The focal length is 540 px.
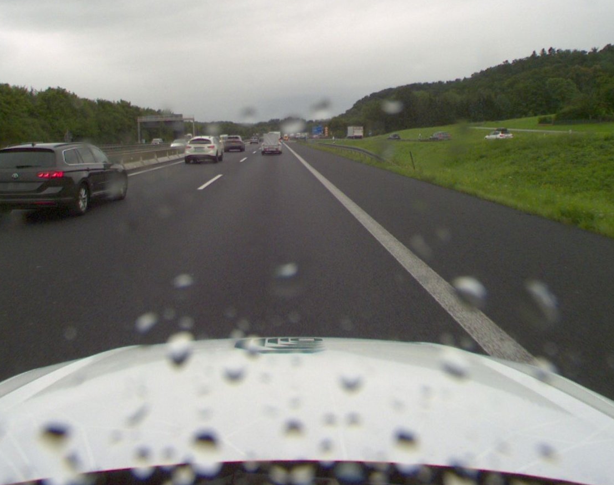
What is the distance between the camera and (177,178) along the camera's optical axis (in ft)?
64.5

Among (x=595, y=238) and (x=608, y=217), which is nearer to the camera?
(x=595, y=238)

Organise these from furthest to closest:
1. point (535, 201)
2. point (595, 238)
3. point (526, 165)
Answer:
1. point (526, 165)
2. point (535, 201)
3. point (595, 238)

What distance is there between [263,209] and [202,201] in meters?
2.20

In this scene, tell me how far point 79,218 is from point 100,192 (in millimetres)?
1574

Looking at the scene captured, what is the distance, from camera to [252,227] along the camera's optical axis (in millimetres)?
9162

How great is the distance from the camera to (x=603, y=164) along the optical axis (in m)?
16.6

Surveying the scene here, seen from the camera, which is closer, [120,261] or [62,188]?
[120,261]

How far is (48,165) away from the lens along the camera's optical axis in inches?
357

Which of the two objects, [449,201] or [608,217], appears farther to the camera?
[449,201]

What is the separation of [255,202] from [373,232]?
474 cm

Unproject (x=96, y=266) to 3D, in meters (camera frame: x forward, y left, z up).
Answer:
(6.43, 2.53, -0.27)

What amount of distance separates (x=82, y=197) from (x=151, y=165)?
1945cm

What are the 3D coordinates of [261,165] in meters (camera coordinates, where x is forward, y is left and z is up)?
(28.57, 2.52, 4.11)

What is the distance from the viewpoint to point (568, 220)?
383 inches

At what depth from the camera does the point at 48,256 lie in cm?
688

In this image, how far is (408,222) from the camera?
9.49 m

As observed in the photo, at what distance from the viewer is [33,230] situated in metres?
9.07

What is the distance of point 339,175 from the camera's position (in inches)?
816

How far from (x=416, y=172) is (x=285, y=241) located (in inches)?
539

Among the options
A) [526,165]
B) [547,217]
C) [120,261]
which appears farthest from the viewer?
[526,165]

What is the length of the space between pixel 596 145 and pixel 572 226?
41.9 feet

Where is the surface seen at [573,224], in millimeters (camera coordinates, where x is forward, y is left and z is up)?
(9672, -4503, 362)
